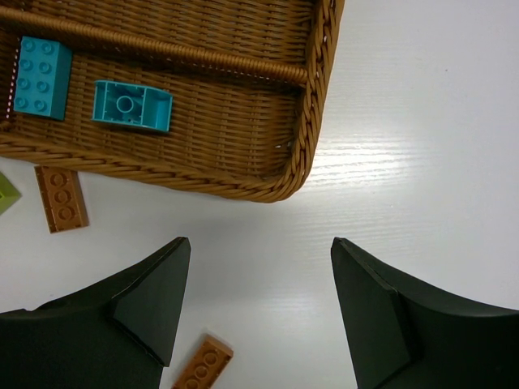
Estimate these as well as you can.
Question: Should a hand pushing the lime-yellow studded plastic brick near (x=10, y=194) toward the gripper rest on its right side, camera's view?
Answer: no

Question: Would turning the camera right swing it toward or away from the lime-yellow studded plastic brick near (x=10, y=194)?
Answer: away from

